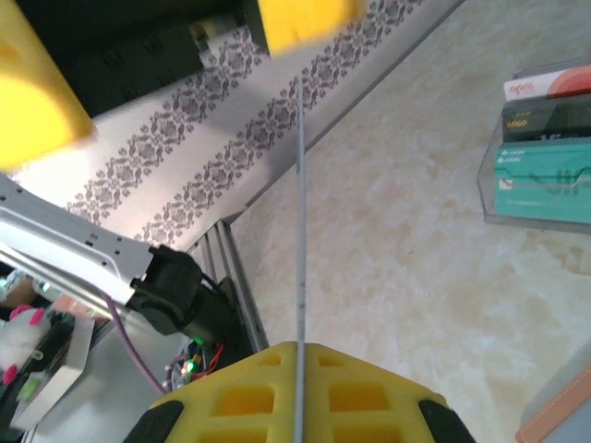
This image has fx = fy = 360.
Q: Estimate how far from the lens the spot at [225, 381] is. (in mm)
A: 71 mm
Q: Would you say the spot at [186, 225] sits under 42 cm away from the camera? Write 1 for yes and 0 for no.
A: 0
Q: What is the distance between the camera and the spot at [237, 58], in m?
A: 0.663 m
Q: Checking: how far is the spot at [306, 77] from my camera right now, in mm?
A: 714 mm
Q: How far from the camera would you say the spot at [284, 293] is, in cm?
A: 47.9 cm
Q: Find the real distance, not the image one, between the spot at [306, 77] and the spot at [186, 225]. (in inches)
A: 15.3 in
